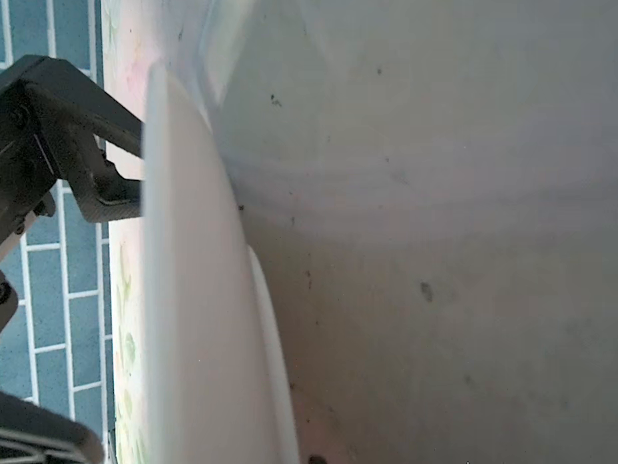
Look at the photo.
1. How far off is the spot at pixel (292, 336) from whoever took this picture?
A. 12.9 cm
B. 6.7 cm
A. 12.9 cm
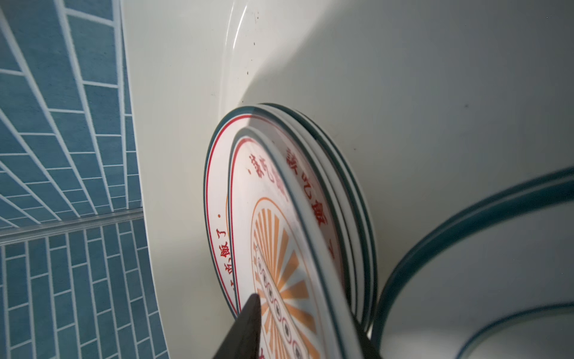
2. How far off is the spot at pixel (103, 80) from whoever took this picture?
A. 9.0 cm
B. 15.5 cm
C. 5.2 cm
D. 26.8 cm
D. 26.8 cm
